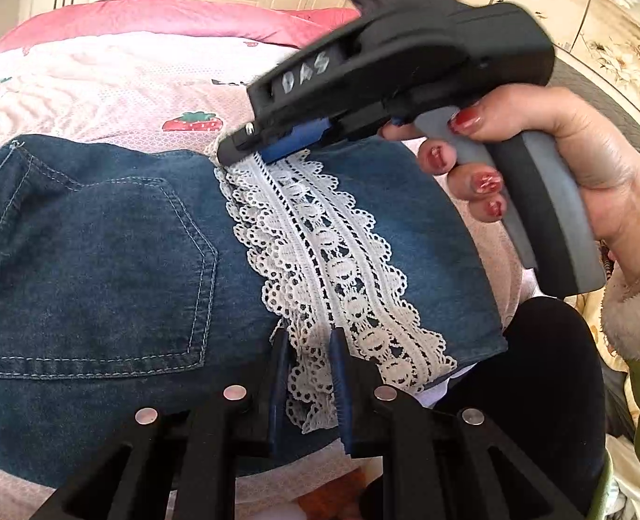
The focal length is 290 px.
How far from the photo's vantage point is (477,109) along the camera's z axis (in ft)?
0.294

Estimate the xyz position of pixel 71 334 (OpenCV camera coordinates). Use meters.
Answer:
(-0.084, 0.025, 0.068)

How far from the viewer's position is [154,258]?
10.6cm

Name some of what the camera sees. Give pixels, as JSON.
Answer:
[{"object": "lace strip", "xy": [330, 261]}]

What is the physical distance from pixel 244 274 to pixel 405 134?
112 mm

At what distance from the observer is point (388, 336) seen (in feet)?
0.426

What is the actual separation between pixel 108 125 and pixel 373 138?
0.788 feet

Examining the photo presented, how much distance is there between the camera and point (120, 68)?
0.285 m

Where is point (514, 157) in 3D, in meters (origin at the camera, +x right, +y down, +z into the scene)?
(0.082, -0.043, 0.095)

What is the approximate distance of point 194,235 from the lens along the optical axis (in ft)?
0.406

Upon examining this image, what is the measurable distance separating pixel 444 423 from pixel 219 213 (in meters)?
0.133

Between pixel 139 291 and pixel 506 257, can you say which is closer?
pixel 139 291

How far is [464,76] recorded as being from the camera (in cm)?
7.6

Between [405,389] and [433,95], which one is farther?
[405,389]

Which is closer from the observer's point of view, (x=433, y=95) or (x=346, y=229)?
(x=433, y=95)

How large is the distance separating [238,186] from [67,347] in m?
0.122

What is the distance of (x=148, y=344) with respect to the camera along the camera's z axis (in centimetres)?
8.5

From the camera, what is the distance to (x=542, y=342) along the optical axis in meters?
0.185
